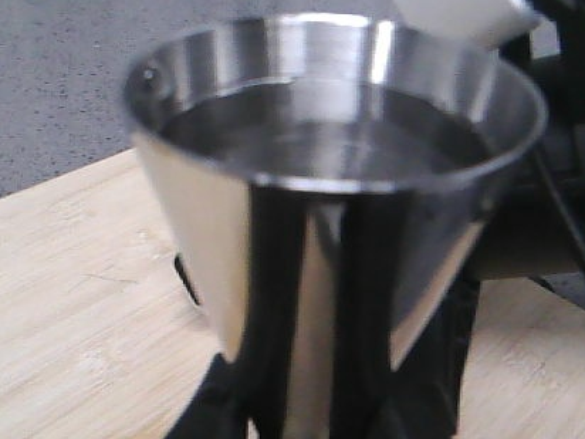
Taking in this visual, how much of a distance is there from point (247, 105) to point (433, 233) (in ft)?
0.130

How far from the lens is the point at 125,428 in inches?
8.54

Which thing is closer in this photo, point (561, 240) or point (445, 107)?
point (445, 107)

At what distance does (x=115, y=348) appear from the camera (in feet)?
0.795

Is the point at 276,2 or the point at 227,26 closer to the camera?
the point at 227,26

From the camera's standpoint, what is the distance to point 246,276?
0.074 metres

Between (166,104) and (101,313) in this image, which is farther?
(101,313)

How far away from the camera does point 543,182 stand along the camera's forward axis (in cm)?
17.3

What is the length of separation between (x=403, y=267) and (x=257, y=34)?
44 millimetres

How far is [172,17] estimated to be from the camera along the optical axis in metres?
0.532

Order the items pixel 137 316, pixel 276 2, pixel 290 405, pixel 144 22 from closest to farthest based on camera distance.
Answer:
1. pixel 290 405
2. pixel 137 316
3. pixel 144 22
4. pixel 276 2

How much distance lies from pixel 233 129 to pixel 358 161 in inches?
0.70

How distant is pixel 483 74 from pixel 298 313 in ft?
0.129

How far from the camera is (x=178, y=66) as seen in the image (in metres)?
0.091

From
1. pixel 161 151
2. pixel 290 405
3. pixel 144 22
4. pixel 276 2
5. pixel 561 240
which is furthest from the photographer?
pixel 276 2

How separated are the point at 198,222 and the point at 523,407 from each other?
0.632 feet

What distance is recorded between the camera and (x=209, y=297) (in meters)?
0.083

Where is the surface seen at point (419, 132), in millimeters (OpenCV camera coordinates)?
(17, -12, 95)

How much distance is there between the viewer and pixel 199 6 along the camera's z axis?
555 mm

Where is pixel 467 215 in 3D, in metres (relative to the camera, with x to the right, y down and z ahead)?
(0.017, 0.000, 0.069)

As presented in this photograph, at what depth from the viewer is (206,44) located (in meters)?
0.094

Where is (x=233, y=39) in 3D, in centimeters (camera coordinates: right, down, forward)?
(-0.8, -2.5, 9.6)
